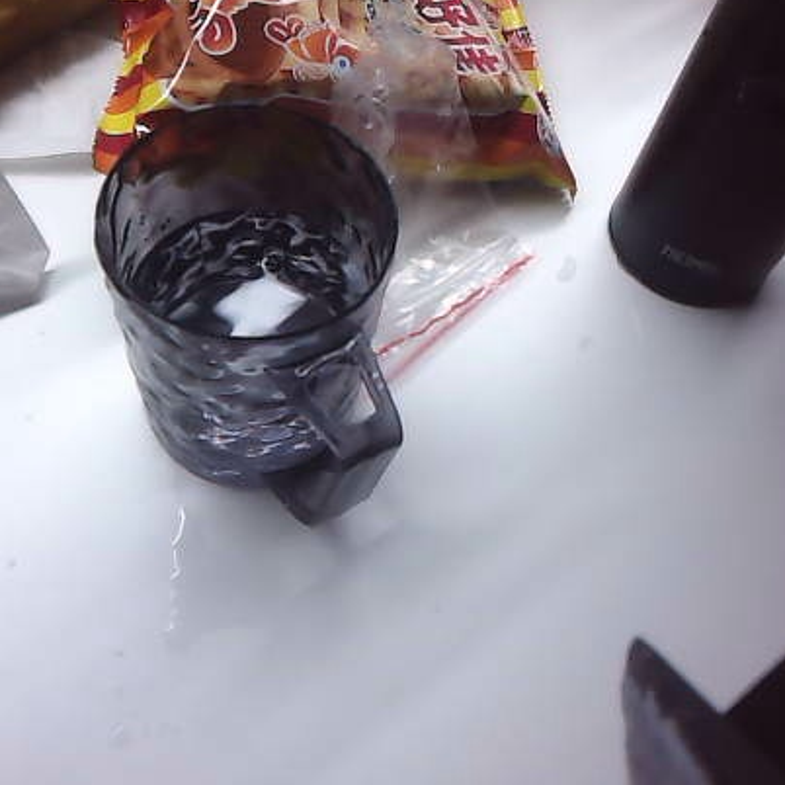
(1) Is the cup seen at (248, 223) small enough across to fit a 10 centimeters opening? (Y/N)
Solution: Y
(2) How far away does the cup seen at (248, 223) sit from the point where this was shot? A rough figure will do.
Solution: 0.27 meters
